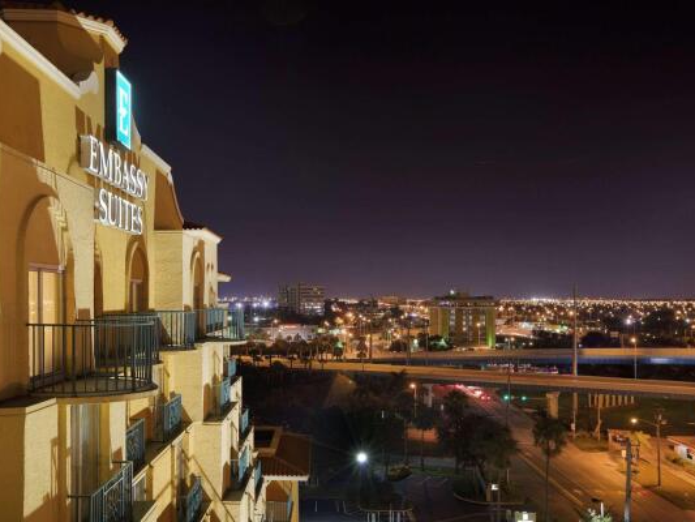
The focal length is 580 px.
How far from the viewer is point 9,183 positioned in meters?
7.17

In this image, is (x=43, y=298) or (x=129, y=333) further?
(x=129, y=333)

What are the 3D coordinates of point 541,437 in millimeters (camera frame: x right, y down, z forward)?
(14853, 13536, 45167)

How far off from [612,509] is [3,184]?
47.5 m

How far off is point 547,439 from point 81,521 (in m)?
41.7

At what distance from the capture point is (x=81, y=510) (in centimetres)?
898

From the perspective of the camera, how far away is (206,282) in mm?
20441

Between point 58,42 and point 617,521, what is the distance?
44.2 metres

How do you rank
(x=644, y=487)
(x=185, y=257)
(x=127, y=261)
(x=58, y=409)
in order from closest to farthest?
(x=58, y=409) → (x=127, y=261) → (x=185, y=257) → (x=644, y=487)

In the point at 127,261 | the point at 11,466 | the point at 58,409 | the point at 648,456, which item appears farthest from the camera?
the point at 648,456

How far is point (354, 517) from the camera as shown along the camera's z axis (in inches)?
1592

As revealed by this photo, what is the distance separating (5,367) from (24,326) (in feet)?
1.83

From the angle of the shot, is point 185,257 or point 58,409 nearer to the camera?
point 58,409

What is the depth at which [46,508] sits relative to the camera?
24.8 feet

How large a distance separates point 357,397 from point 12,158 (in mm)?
60703

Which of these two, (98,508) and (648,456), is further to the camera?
(648,456)

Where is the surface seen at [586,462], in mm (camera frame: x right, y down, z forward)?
(23099, 19538, 57319)

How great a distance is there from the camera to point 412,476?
169ft

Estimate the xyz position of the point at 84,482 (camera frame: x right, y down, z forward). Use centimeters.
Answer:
(-440, 369, 959)

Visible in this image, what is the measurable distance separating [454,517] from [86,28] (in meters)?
39.8

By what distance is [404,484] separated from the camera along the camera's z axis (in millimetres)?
49026

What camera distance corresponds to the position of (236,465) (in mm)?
21330

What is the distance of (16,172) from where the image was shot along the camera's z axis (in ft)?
24.0
